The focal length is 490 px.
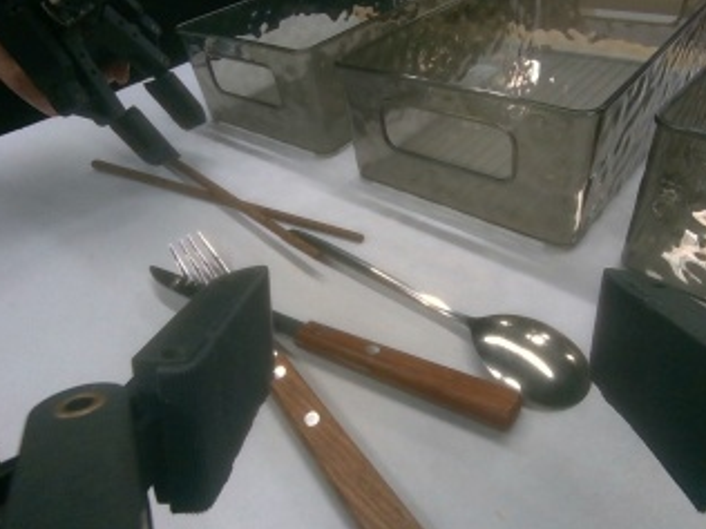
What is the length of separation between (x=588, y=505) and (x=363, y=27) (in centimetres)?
30.1

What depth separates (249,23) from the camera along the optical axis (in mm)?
434

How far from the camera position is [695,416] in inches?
2.76

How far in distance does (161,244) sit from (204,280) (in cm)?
5.3

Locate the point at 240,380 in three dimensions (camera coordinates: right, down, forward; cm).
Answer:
(-1.8, 1.9, 8.1)

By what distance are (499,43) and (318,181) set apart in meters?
0.21

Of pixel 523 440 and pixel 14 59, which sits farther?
pixel 14 59

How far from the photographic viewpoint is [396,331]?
0.734ft

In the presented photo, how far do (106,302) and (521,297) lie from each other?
8.62 inches

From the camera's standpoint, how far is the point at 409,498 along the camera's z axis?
6.61 inches

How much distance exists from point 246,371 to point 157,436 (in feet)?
0.07

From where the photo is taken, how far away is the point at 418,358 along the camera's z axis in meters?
0.20

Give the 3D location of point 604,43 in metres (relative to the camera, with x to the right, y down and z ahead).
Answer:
(0.218, -0.192, 0.403)

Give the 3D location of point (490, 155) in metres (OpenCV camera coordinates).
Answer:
(0.077, -0.061, 0.265)

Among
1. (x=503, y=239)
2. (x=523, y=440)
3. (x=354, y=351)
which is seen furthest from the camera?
(x=503, y=239)

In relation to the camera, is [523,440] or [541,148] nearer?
[523,440]

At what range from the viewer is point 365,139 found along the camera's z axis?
29.8 cm

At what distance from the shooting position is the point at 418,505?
16.6 centimetres

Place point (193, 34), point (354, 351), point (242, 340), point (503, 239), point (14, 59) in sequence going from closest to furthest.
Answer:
point (242, 340)
point (354, 351)
point (503, 239)
point (14, 59)
point (193, 34)

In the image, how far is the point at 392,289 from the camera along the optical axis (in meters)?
0.24

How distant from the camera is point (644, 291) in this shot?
8.5 cm

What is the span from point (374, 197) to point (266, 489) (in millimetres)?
183

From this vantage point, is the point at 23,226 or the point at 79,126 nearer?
the point at 23,226
